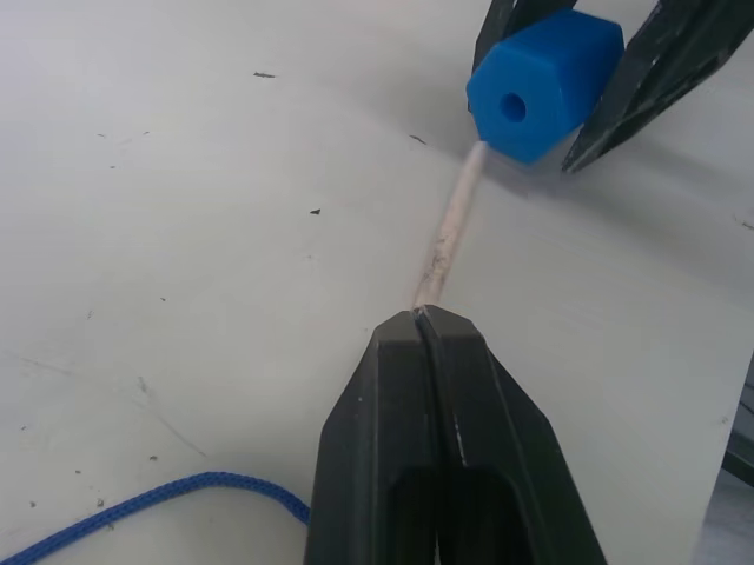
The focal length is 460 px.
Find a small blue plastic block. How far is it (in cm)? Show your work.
Pixel: (540, 81)
Opposite edges: (498, 43), (591, 112)
Size in pixels = sqrt((591 - 498)^2 + (112 - 43)^2) = 116 px
Physical size ≈ 3.0 cm
Distance = focal length * physical size / size in pixels = 460 * 3.0 / 116 = 11.9 cm
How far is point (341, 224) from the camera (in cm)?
13.0
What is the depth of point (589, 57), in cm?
11.5
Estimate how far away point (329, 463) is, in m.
0.062
